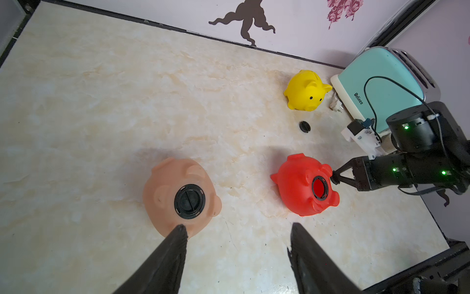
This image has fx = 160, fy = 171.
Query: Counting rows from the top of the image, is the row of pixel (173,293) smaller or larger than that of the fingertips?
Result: Larger.
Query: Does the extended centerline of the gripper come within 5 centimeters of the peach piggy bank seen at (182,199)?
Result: No.
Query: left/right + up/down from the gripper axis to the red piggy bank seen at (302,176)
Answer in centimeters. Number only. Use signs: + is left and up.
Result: [-12.5, -10.8]
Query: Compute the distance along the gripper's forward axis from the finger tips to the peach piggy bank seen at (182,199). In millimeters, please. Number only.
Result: 110
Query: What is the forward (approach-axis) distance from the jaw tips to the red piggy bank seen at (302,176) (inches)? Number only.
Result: 7.4
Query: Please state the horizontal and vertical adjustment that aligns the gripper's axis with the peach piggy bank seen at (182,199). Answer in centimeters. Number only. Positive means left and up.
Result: [7.7, -8.5]
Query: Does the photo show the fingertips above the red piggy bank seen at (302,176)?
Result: No.
